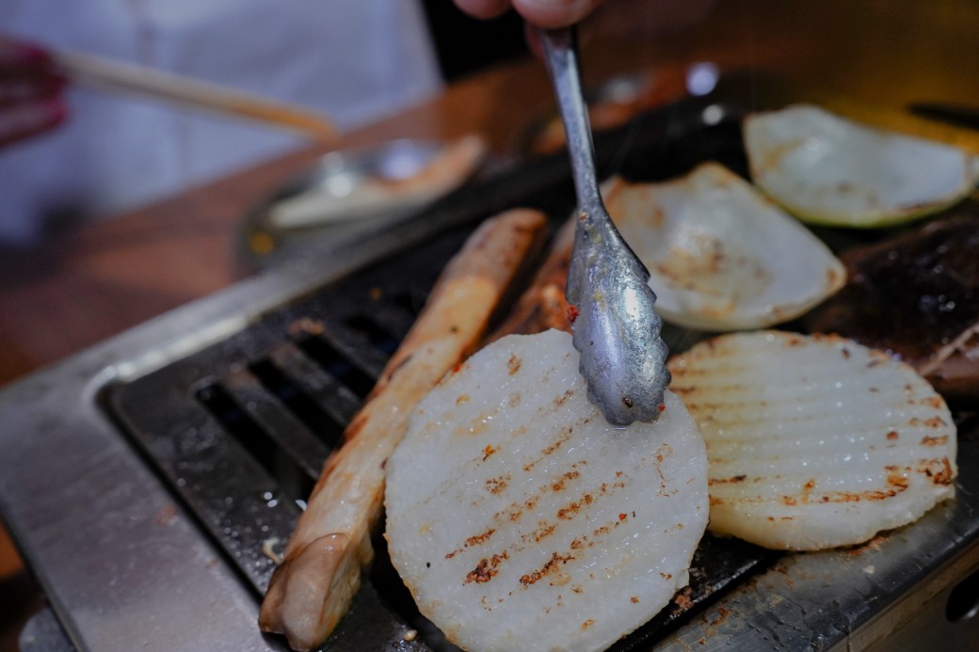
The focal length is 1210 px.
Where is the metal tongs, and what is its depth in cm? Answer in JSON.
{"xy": [605, 271], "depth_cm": 30.4}
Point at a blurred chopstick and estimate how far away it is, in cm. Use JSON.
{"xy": [189, 93], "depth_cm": 62.8}
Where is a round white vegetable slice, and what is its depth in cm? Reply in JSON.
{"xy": [814, 438], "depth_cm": 30.4}
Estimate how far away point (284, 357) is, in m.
0.385
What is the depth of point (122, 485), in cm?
34.3
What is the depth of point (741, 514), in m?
0.287
